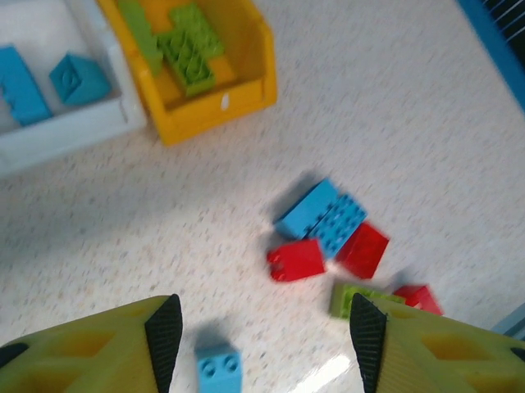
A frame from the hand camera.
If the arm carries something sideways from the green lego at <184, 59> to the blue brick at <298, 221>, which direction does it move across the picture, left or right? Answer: Right.
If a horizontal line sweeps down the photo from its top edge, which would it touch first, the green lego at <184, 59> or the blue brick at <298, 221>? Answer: The green lego.
